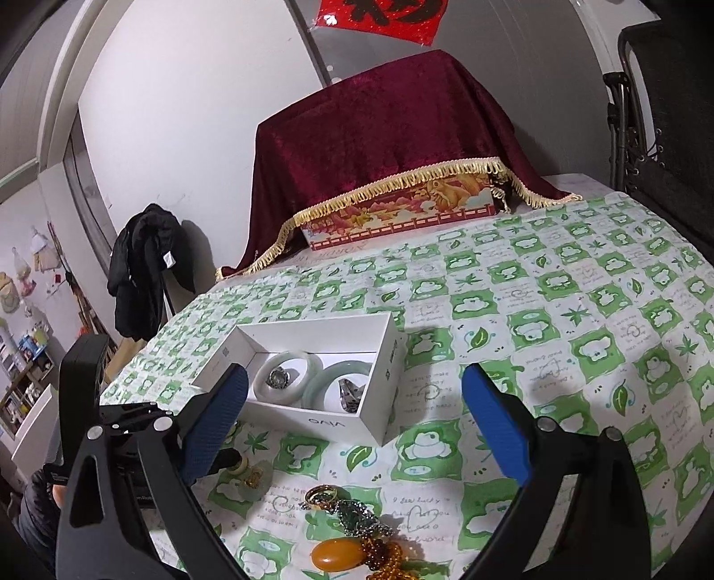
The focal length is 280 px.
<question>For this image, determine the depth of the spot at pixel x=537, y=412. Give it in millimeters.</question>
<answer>135mm</answer>
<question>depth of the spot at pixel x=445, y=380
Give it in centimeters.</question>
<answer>19cm</answer>
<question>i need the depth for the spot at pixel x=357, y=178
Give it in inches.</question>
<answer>18in</answer>
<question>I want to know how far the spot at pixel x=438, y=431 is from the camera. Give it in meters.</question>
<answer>0.16m</answer>
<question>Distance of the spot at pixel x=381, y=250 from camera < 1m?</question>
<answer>yes</answer>
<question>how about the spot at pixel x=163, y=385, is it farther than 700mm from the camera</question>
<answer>no</answer>
